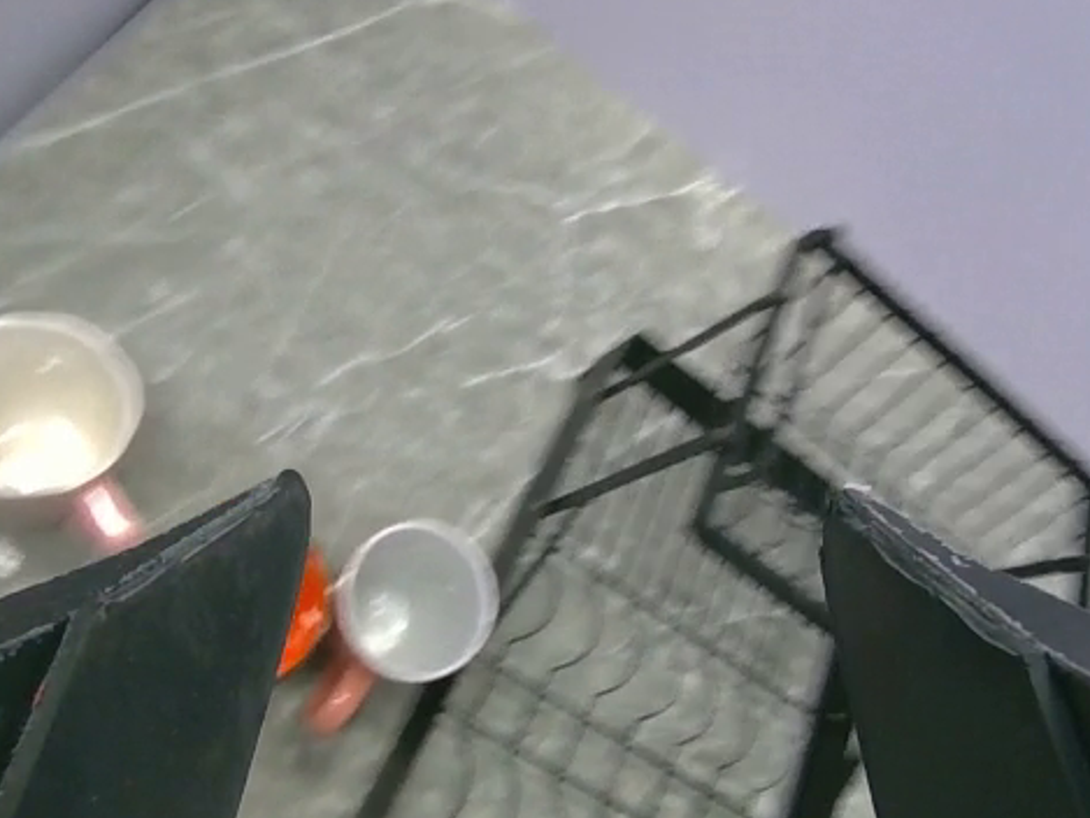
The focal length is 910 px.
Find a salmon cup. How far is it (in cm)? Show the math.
Location: (414, 600)
Edges: (356, 555), (418, 682)
Span in the image = √((418 − 356)² + (682 − 555)²) = 141 px
Physical span ≈ 7.4 cm
Depth = focal length × physical span / span in the image = 910 × 7.4 / 141 = 47.8 cm
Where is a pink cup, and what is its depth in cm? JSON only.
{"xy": [29, 405], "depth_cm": 41.6}
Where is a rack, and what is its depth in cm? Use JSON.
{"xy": [675, 396], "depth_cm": 72.5}
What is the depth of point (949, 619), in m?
0.09
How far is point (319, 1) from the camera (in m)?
0.69
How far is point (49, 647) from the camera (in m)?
0.08
